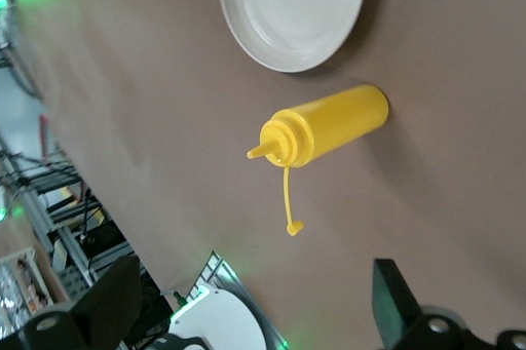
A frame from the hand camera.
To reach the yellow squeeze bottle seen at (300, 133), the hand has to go right.
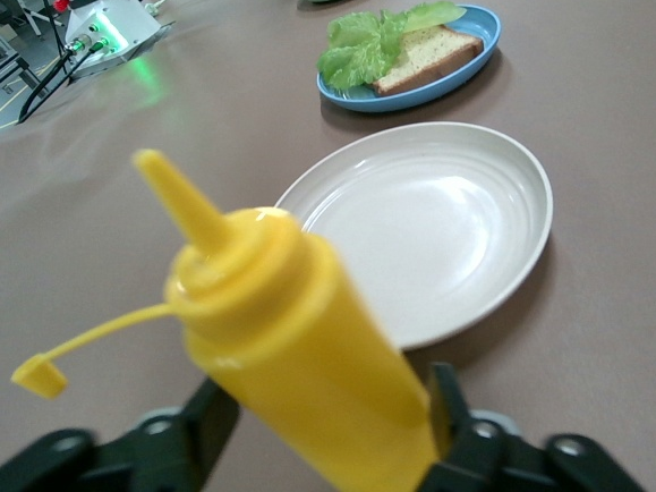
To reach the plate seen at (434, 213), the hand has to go right.
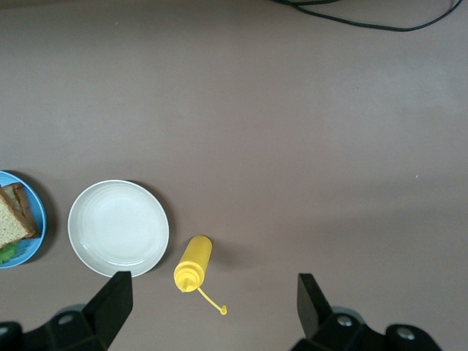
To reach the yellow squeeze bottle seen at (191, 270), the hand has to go left.
